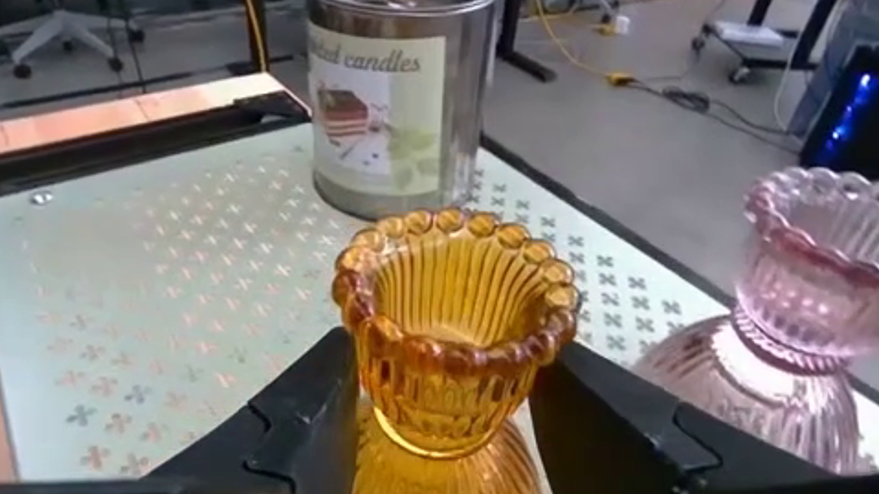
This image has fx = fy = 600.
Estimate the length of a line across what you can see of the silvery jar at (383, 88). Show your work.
True span ≈ 7.3 cm
Edge pixels: (309, 88), (485, 88)
Span in the image = 485 − 309 = 176 px
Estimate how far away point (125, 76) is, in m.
2.63
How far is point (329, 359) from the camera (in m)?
0.09
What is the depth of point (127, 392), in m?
0.18
